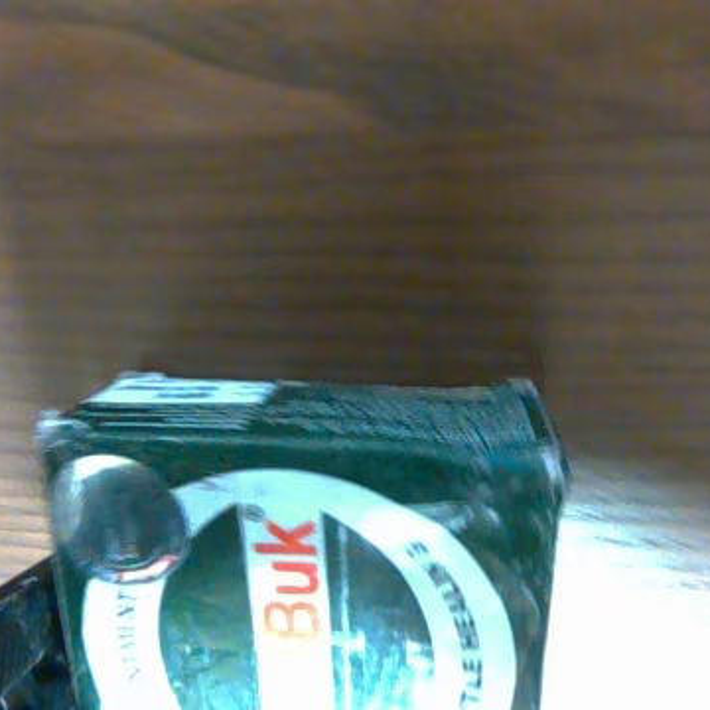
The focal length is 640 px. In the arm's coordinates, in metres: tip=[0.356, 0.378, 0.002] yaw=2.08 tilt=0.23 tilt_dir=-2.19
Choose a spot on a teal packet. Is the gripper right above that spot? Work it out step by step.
Teal packet: at (306, 525)
Spot straight below the gripper: (397, 587)
Error right in the picture ≈ -0.009 m
Error up in the picture ≈ 0.020 m
Picture right, in the arm's axes = (cos(yaw), sin(yaw)) = (cos(2.08), sin(2.08)) = (-0.487, 0.873)
Picture up, in the arm's axes = (-sin(yaw), cos(yaw)) = (-0.873, -0.487)
Move = error right × picture right + error up × picture up = -0.009 × (-0.487, 0.873) + 0.020 × (-0.873, -0.487) = (-0.013, -0.018) m
New position = tip + move = (0.356, 0.378) + (-0.013, -0.018) = (0.343, 0.360) m
Length of the move = √((-0.013)² + (-0.018)²) = 0.022 m
Lined up (within 0.02 m)? 0.022 ≥ 0.02, so no
